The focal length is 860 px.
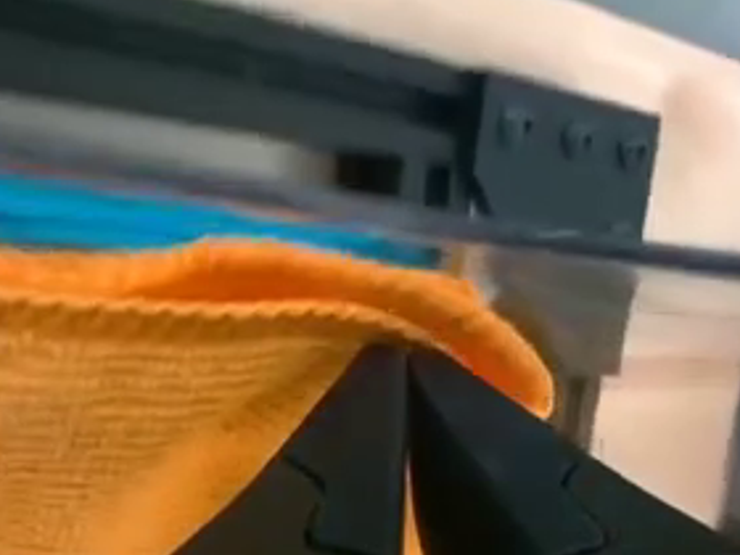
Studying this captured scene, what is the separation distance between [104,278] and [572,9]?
14.7 cm

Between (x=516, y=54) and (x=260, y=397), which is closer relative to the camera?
(x=260, y=397)

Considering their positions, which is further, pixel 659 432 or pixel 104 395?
pixel 659 432

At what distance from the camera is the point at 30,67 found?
4.56 inches

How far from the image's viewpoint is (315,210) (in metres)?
0.14

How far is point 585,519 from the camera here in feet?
0.21

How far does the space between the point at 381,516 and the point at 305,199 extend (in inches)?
3.33

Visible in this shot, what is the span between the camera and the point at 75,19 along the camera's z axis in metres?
0.12

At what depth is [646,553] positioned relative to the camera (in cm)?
6.0

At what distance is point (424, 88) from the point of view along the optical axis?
0.16 meters

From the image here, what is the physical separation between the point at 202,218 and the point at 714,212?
0.631 ft

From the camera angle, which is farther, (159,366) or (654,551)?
(159,366)

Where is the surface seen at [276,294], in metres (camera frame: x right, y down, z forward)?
(-0.012, 0.002, 0.112)

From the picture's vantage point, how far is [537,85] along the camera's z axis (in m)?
0.17

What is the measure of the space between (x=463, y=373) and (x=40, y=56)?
7.2 centimetres

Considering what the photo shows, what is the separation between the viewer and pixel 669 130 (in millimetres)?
246

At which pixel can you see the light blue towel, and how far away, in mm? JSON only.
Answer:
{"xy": [30, 204], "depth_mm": 120}

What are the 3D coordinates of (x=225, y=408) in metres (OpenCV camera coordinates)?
(-0.019, 0.017, 0.112)
